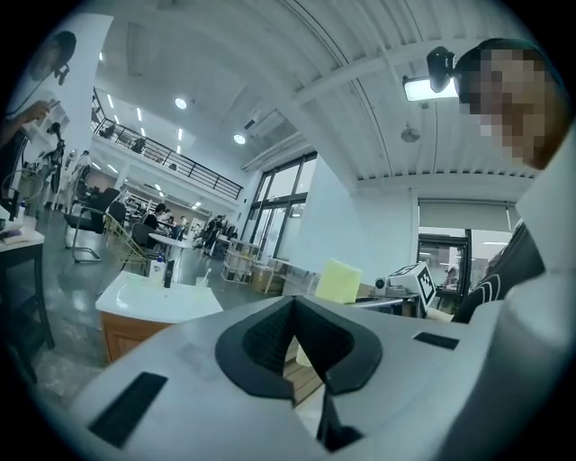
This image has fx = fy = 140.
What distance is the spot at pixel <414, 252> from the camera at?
1.58 meters
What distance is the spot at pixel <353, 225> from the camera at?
2.39 meters
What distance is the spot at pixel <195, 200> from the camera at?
5.20 meters
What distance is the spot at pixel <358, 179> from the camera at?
2.46 meters
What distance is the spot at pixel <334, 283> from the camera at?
0.15 meters
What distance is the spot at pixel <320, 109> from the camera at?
1.36 meters
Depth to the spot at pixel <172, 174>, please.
4.43 meters
